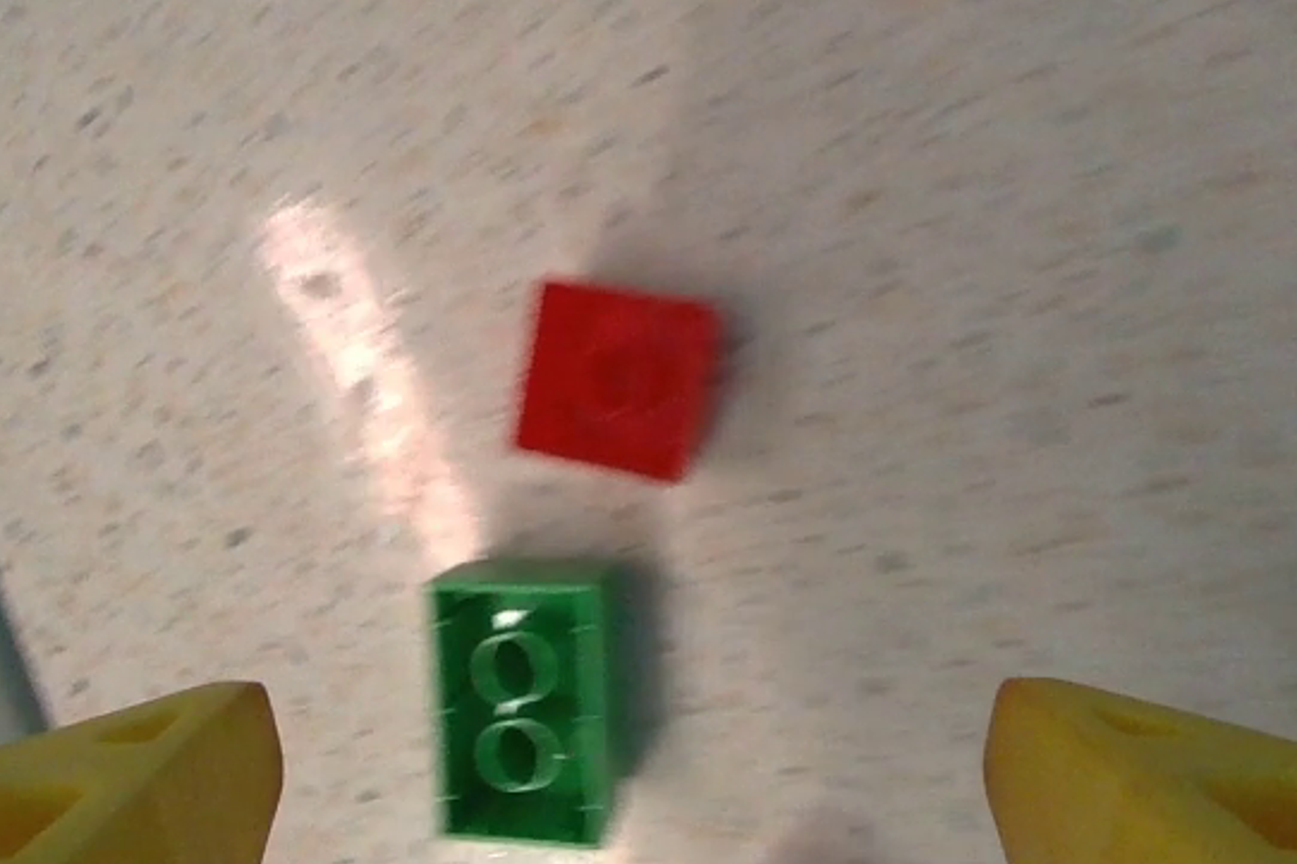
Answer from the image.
Q1. Turn the image upside down: which of the red lego seen at (625, 360) or the green lego seen at (525, 647) would now appear lower?
A1. The red lego.

Q2. Reading the picture downward from its upper edge, which comes last, the red lego seen at (625, 360) or the green lego seen at (525, 647)?
A2. The green lego.

